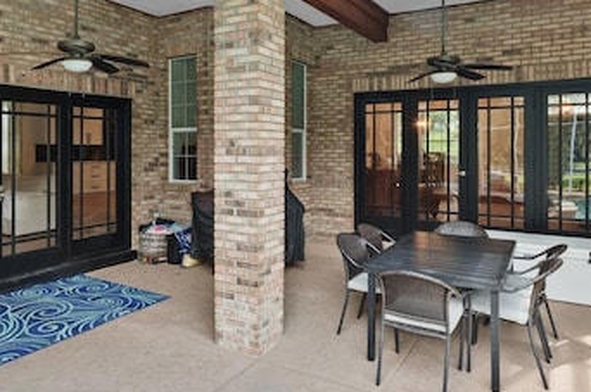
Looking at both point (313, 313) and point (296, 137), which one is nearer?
point (313, 313)

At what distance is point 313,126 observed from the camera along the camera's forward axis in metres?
7.86

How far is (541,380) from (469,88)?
429 centimetres

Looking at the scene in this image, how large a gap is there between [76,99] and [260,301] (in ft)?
12.3

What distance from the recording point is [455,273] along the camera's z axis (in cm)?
352

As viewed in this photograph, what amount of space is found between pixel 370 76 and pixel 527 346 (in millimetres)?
4431

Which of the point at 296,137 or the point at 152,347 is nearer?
the point at 152,347

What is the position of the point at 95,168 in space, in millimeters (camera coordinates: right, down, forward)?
(-2638, -372, 6170)

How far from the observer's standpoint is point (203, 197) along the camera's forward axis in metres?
6.21

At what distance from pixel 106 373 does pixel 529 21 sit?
6199 millimetres

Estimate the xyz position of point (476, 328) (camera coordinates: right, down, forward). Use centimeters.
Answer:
(145, 107, 421)

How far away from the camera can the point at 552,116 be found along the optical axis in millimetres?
6382

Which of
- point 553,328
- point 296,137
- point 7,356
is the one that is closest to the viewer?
point 7,356

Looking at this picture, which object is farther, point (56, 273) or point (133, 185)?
point (133, 185)

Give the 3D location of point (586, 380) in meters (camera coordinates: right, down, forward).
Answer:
(1.92, 1.22, 3.53)

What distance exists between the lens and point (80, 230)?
5.99m

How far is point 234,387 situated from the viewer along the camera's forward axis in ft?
10.7

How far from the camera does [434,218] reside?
7.22 meters

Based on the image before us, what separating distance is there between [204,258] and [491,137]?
164 inches

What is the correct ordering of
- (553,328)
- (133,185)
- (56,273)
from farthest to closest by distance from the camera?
1. (133,185)
2. (56,273)
3. (553,328)

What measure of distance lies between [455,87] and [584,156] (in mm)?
1772

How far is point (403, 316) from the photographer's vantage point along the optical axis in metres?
3.38

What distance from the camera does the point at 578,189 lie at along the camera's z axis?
6346 millimetres
